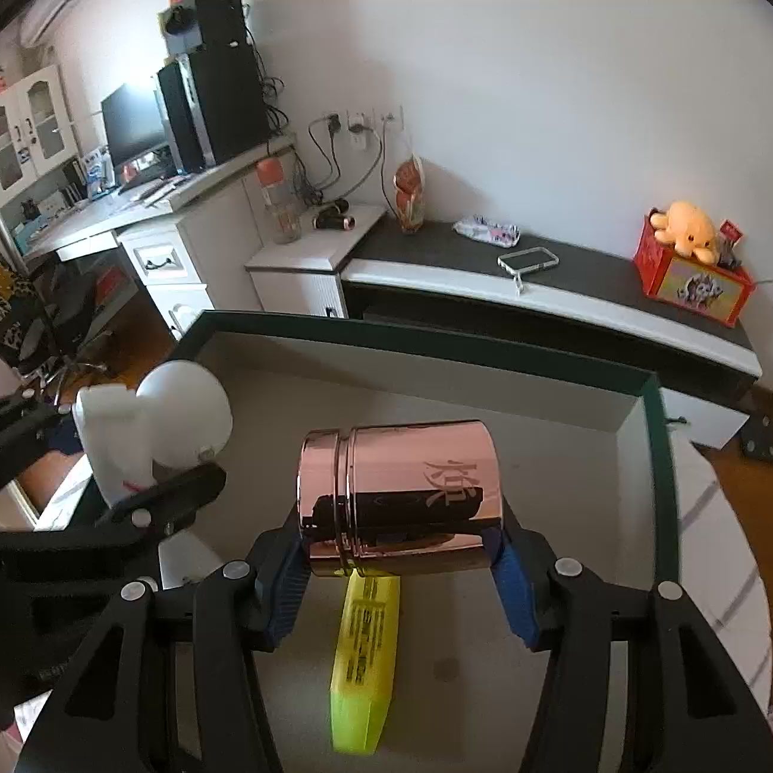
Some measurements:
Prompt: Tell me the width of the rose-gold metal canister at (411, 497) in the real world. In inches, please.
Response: 2.0 inches

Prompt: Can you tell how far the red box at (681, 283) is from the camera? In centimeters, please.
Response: 69.5 centimeters

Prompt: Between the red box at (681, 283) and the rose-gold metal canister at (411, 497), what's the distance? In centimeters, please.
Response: 100.4 centimeters

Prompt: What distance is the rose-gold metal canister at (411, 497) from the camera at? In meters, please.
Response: 0.087 meters

